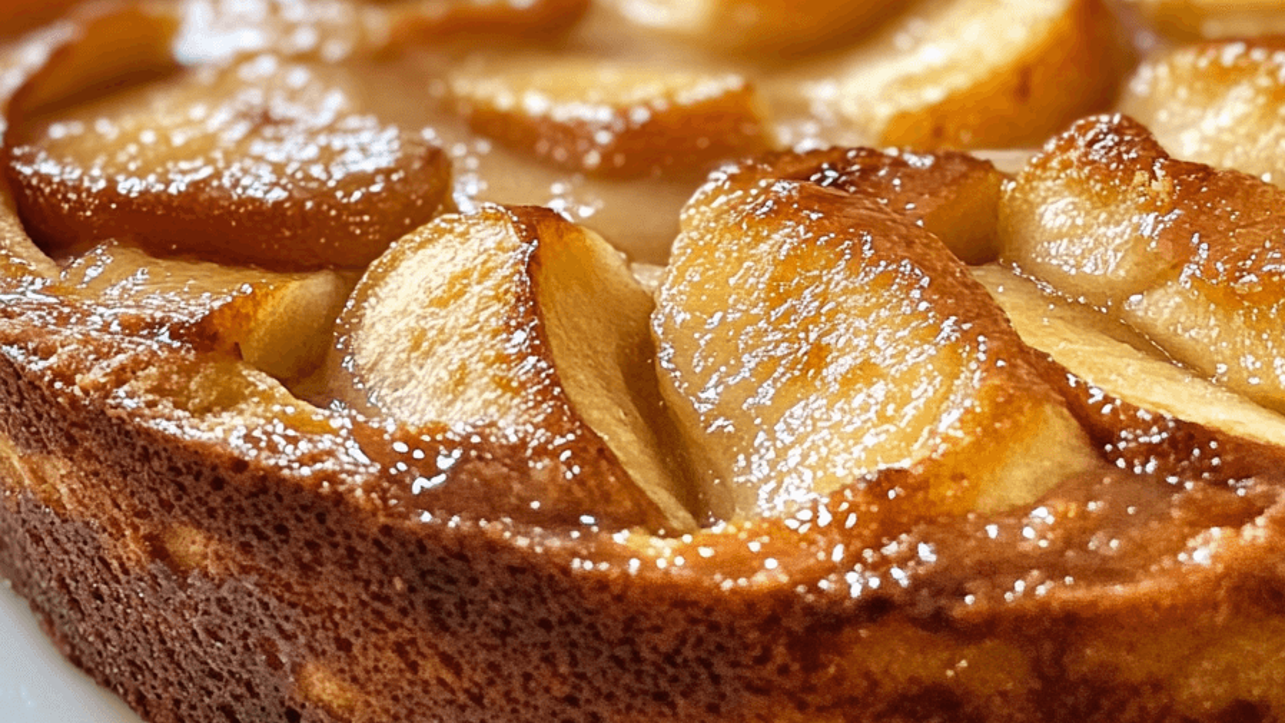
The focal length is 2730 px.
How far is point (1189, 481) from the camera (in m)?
0.288
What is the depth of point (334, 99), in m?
0.358
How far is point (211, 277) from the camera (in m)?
0.324
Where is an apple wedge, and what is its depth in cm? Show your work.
Location: (847, 361)
Opposite edges: (667, 269), (1085, 467)
Size in the image = sqrt((1085 - 667)^2 + (467 - 269)^2) = 463 px
True size ≈ 5.0 cm
Depth = focal length * true size / size in the image = 2730 * 5.0 / 463 = 29.5 cm
